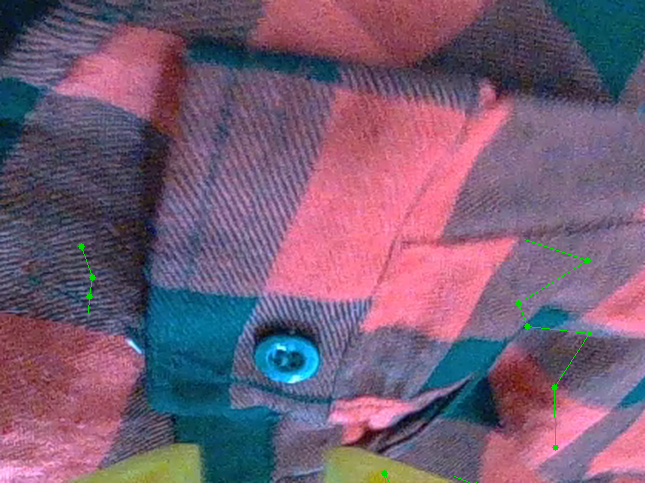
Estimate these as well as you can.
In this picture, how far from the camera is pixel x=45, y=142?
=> 87 mm.
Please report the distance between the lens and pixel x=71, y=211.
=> 91 mm.
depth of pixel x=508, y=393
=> 173 mm.
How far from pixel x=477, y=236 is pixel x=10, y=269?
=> 80 mm.
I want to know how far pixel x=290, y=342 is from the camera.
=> 102 mm.
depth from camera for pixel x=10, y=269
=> 90 mm.
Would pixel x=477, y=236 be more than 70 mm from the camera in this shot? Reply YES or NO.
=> YES.
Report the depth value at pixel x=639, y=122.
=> 120 mm.
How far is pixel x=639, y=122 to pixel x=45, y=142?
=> 106 mm.
